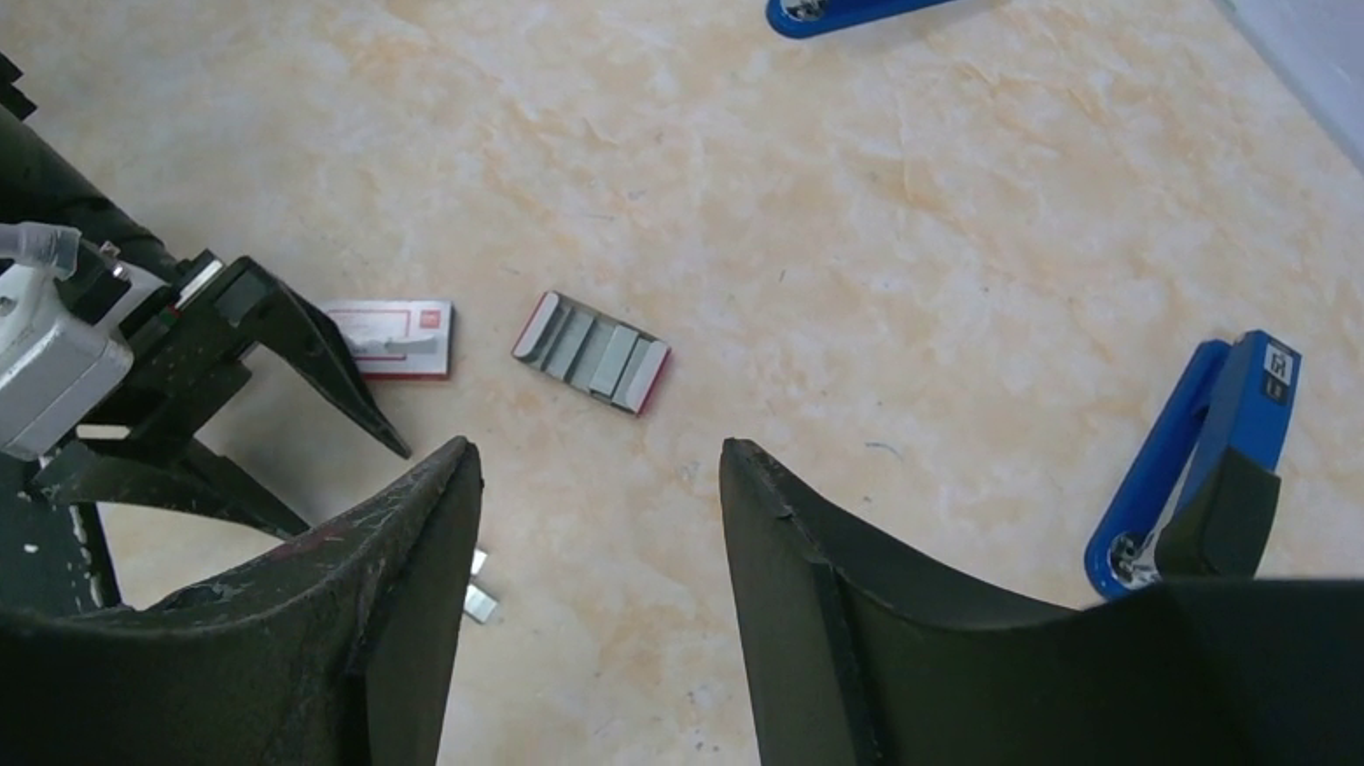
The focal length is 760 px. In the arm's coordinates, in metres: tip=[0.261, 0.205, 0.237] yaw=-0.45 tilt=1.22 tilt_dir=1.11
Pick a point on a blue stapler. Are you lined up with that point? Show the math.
Blue stapler: at (1217, 434)
Going straight down, the gripper lands at: (587, 555)
Error right in the image: about 0.286 m
Error up in the image: about 0.050 m
Image right, in the arm's axes = (cos(yaw), sin(yaw)) = (cos(-0.45), sin(-0.45)) = (0.900, -0.435)
Image up, in the arm's axes = (-sin(yaw), cos(yaw)) = (0.435, 0.900)
Move = error right * image right + error up * image up = 0.286 * (0.900, -0.435) + 0.050 * (0.435, 0.900) = (0.279, -0.079) m
Target = tip + move = (0.261, 0.205) + (0.279, -0.079) = (0.540, 0.126) m
Distance to move = sqrt(0.279^2 + (-0.079)^2) = 0.290 m
Lined up (within 0.02 m)? 0.290 >= 0.02, so no
